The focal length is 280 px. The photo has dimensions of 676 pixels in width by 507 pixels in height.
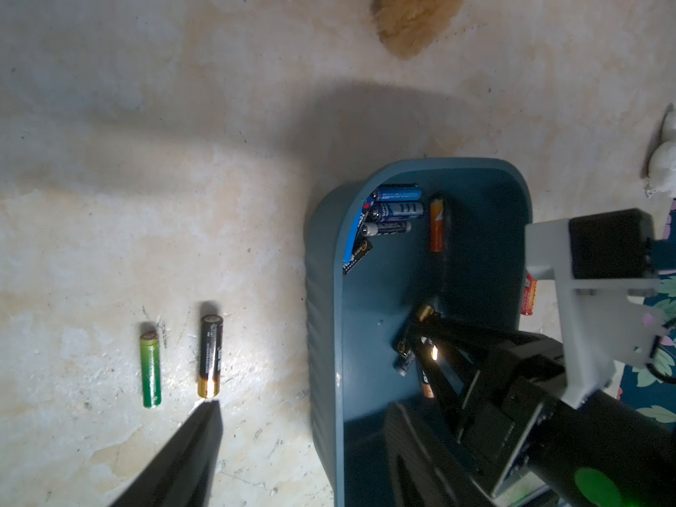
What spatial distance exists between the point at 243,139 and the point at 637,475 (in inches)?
9.67

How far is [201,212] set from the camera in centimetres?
16.5

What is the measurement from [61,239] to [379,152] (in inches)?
8.03

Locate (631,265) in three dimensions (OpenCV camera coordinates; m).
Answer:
(0.129, 0.005, 0.139)

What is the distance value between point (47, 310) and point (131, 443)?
0.095 metres

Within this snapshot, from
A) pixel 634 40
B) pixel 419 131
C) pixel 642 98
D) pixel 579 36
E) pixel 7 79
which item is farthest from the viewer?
pixel 642 98

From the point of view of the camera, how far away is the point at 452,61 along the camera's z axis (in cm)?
23.9

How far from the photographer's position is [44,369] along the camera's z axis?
13.9 centimetres

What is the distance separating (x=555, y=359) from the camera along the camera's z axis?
0.582 feet

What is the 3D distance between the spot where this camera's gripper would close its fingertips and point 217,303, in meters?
0.112

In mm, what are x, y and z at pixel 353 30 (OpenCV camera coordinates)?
(10, -140, 192)

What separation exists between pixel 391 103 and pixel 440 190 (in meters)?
0.076

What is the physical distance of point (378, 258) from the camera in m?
0.234

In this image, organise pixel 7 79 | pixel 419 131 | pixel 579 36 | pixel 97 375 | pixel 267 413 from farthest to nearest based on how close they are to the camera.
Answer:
pixel 579 36
pixel 419 131
pixel 267 413
pixel 97 375
pixel 7 79

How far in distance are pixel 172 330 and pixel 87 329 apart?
44mm

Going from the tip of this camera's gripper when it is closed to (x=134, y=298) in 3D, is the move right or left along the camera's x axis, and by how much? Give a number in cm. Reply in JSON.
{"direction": "left", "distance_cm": 11.0}

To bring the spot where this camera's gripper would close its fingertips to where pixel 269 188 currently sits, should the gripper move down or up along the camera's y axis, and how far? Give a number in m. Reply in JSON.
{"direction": "up", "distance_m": 0.091}

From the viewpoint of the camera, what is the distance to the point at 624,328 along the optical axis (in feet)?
0.490

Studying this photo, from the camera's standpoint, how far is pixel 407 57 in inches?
8.46

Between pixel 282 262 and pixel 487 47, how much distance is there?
24.4 cm

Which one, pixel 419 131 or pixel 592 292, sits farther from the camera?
pixel 419 131

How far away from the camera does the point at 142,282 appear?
0.511 ft

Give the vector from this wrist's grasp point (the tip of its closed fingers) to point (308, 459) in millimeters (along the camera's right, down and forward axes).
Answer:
(-17, 114, 146)

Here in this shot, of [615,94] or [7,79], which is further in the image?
[615,94]

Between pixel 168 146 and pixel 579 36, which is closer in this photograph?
pixel 168 146

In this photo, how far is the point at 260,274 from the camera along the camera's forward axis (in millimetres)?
190

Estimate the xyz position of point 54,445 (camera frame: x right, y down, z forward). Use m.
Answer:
(-0.164, 0.104, 0.147)
